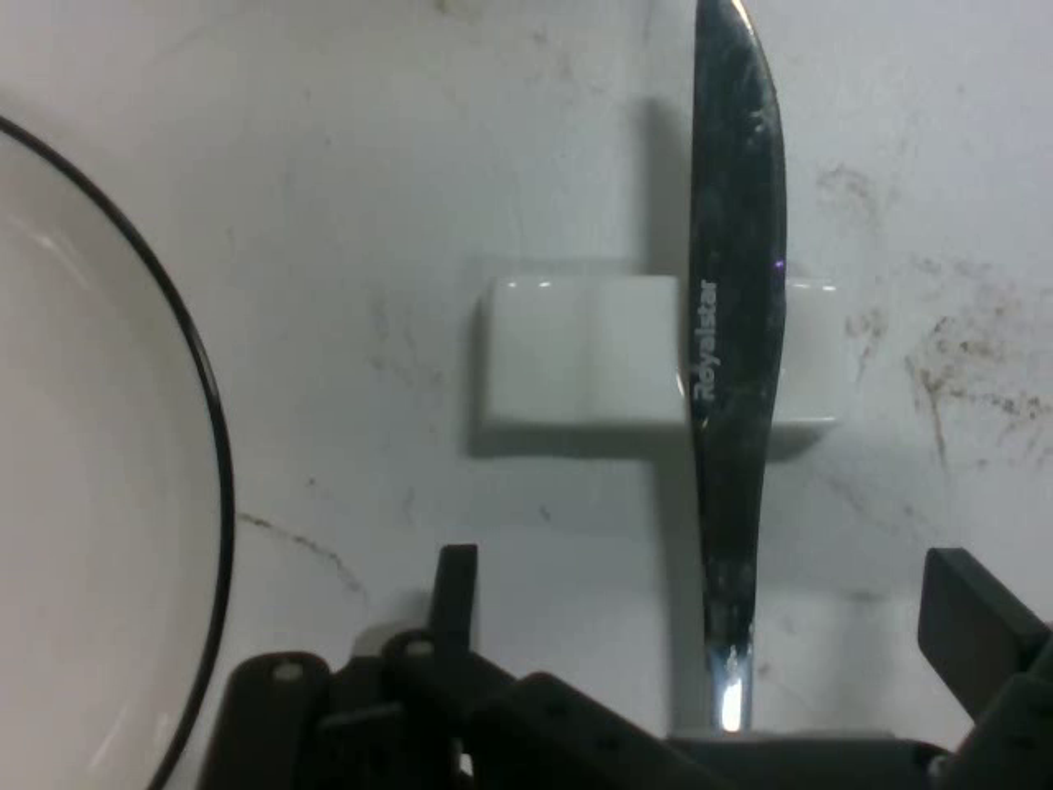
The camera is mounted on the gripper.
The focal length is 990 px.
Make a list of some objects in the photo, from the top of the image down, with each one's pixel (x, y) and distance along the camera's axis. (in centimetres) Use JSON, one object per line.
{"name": "silver table knife", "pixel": [736, 308], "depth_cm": 18.8}
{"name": "white plate", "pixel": [117, 501], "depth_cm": 20.4}

